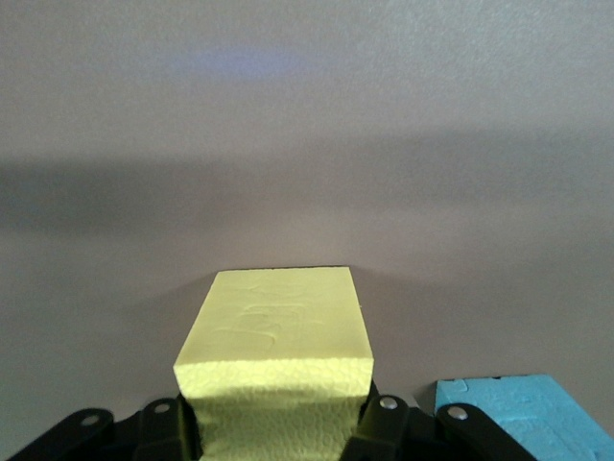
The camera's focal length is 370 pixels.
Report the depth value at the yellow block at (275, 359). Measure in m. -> about 0.106 m
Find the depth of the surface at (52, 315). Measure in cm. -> about 17.6 cm
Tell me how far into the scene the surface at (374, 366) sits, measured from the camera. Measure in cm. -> about 19.3 cm
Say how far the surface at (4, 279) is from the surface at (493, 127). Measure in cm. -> about 22.7 cm
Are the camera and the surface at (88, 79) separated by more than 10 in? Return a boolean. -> false
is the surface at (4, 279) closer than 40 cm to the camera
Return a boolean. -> true
